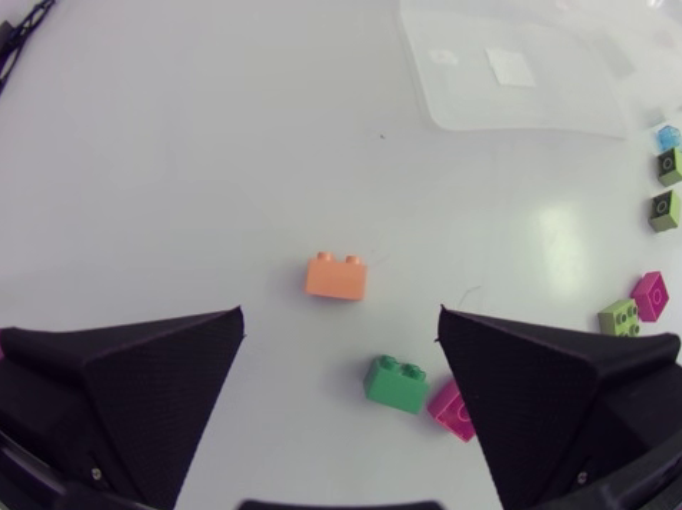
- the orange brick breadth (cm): 2.0
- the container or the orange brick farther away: container
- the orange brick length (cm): 3.1
